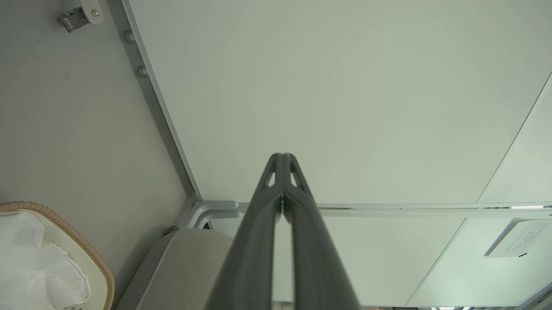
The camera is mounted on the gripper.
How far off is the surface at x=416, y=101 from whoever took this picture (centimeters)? 55.0 cm
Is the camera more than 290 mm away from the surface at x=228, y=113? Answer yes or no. yes
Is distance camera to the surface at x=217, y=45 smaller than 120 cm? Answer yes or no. yes
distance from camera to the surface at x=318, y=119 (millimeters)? 624 mm
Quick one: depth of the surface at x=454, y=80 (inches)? 19.9 in
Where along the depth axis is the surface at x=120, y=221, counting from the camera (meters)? 0.555 m
